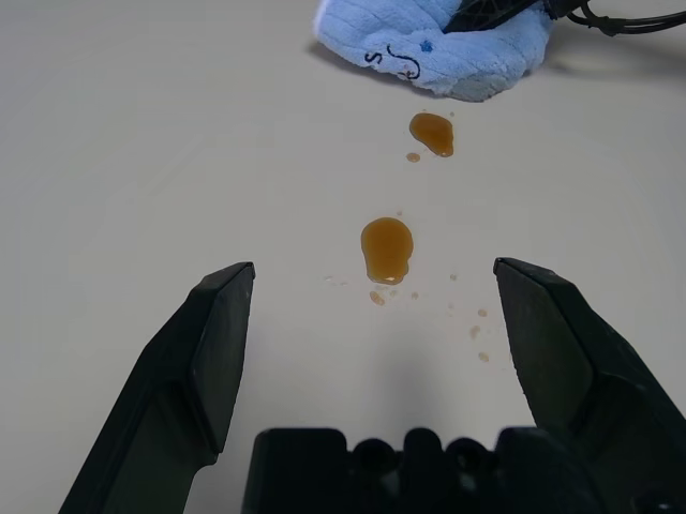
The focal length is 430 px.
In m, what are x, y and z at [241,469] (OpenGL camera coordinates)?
(-0.038, -0.080, -0.158)

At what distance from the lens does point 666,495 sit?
0.064 metres

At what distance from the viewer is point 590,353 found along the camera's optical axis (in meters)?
0.078

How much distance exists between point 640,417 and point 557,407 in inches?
0.70

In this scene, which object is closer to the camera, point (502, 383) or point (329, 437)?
point (329, 437)

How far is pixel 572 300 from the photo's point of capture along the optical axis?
93mm

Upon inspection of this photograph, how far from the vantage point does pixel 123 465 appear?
0.064 metres

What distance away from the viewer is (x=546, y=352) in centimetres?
9.3

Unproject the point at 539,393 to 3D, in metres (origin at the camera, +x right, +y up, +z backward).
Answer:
(0.044, -0.031, -0.095)

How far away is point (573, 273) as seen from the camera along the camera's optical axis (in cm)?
23.0

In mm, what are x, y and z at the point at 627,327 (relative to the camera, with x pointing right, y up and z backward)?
(142, -35, -211)

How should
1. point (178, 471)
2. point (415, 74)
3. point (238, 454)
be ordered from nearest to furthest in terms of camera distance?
point (178, 471)
point (238, 454)
point (415, 74)

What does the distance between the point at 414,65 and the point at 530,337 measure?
0.928 ft

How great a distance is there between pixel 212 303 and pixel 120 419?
0.031m

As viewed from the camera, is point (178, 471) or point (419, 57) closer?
point (178, 471)

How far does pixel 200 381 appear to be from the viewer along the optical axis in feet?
0.267

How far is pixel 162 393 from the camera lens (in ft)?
0.245

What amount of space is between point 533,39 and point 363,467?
0.396m

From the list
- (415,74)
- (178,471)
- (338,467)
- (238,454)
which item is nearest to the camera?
(338,467)

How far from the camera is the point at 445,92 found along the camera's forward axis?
13.06 inches

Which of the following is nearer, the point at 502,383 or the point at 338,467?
the point at 338,467
